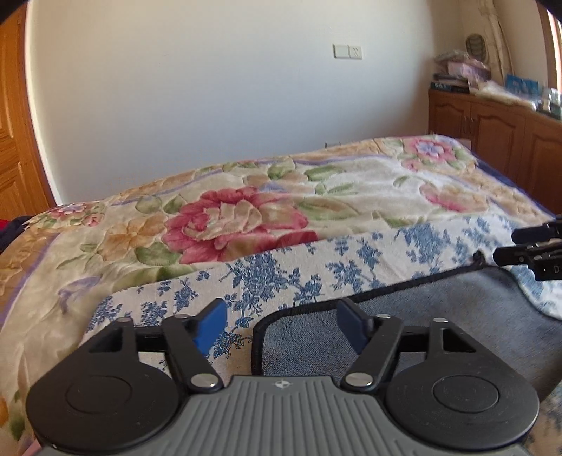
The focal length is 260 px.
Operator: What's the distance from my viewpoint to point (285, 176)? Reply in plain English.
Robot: Its depth is about 23.7 inches.
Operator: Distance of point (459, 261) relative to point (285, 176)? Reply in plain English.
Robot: Around 17.0 inches, point to point.
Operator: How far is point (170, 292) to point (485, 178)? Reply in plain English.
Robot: 30.2 inches
